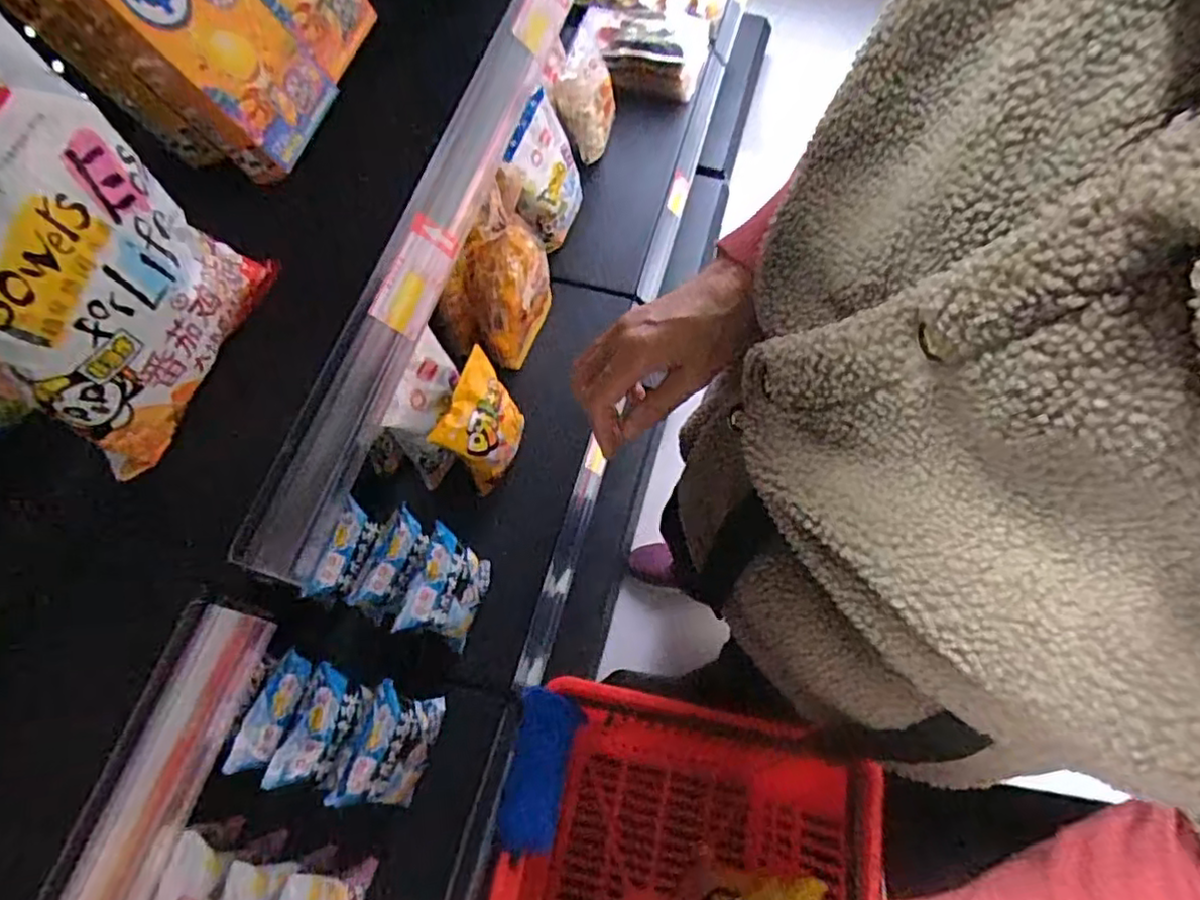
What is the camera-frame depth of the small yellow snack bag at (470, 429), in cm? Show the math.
Opposite edges: (474, 345), (486, 493)
True size parallel to the image plane ≈ 21.5 cm
Apparent size = sqrt((486 - 474)^2 + (493 - 345)^2) = 148 px
Focal length ≈ 660 px
Distance from the camera = focal length * true size / apparent size = 660 * 21.5 / 148 = 95.9 cm
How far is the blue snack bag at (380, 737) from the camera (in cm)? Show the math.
Opposite edges: (387, 680), (333, 808)
True size parallel to the image plane ≈ 16.5 cm
Apparent size = sqrt((387 - 333)^2 + (808 - 680)^2) = 139 px
Distance from the camera = focal length * true size / apparent size = 660 * 16.5 / 139 = 78.3 cm
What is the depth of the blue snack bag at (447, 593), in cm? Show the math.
Opposite edges: (441, 522), (394, 631)
True size parallel to the image plane ≈ 15.7 cm
Apparent size = sqrt((441 - 394)^2 + (631 - 522)^2) = 119 px
Distance from the camera = focal length * true size / apparent size = 660 * 15.7 / 119 = 87.1 cm
